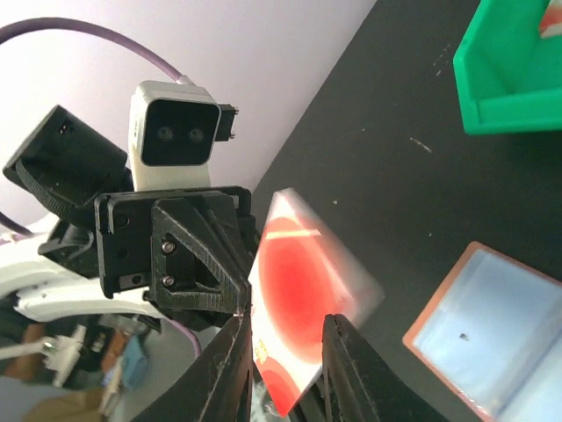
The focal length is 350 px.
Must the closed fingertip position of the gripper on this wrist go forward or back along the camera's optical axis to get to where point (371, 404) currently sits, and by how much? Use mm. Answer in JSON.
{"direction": "back", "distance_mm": 42}

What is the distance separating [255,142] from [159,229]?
544mm

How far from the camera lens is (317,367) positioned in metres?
0.123

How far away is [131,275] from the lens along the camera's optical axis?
21.2 cm

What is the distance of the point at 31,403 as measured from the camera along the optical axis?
2.579m

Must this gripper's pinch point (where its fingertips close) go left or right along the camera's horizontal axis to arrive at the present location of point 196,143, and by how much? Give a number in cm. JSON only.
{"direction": "left", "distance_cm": 5.1}

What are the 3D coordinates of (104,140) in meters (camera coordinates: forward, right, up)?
(0.257, -0.131, 0.054)

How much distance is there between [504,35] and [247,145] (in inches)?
19.33

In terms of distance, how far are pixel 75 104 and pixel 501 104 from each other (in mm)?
613

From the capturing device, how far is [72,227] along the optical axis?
315 millimetres

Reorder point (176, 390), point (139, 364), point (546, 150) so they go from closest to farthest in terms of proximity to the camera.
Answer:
point (176, 390) → point (546, 150) → point (139, 364)

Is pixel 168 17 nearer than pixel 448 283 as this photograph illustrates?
No

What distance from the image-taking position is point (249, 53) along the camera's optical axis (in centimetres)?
64.7

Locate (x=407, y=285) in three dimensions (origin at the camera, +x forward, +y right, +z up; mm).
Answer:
(321, 121, -68)

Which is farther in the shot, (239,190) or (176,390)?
(239,190)

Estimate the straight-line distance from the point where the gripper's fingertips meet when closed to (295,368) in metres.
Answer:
0.048

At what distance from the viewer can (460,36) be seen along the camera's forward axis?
40.9 centimetres

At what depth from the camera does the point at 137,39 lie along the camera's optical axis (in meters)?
0.579

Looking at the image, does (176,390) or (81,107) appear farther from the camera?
(81,107)

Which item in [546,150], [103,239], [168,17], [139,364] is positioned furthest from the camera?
[139,364]

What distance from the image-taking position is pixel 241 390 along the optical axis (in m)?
0.083

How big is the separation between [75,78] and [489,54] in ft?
1.937

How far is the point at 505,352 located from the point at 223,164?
1.911 feet

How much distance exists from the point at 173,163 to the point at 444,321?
23.5 cm

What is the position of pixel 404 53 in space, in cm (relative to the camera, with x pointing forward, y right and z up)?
(48.6, 18.1, 22.6)

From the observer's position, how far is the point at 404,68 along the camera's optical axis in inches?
18.54

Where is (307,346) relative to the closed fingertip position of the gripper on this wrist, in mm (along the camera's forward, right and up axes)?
(32, 9, -17)
